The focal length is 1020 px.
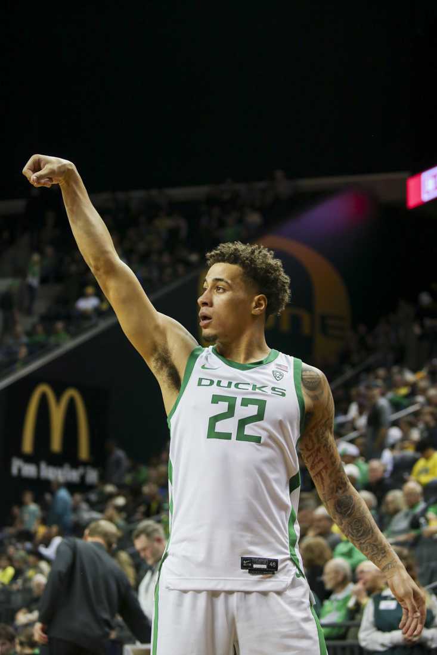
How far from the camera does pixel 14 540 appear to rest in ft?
51.9

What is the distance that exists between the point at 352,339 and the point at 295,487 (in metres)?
19.2

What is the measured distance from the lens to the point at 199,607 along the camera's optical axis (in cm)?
319

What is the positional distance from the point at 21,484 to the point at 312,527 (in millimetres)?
9834

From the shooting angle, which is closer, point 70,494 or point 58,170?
point 58,170

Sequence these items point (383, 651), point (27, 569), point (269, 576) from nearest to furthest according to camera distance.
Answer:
point (269, 576)
point (383, 651)
point (27, 569)

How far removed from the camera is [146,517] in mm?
14938

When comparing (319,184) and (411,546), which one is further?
(319,184)

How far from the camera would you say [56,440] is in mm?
19188

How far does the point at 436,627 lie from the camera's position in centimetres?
698

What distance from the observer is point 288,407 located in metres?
3.48

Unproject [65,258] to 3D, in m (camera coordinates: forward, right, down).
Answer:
(23.22, -3.48, -1.56)

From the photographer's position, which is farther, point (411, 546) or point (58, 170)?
point (411, 546)

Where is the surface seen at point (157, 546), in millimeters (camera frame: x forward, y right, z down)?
(7785, -467, 1666)

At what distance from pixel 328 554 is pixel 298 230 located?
579 inches

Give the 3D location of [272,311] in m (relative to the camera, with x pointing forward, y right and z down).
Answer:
(3.84, 0.20, -0.06)

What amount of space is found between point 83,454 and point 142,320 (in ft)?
53.7

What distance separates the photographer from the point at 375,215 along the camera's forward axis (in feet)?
79.3

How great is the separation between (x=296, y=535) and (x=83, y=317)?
17.3 m

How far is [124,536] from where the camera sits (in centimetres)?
1358

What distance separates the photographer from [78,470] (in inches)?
765

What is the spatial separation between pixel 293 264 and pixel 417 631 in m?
19.1

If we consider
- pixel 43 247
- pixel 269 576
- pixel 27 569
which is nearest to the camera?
pixel 269 576
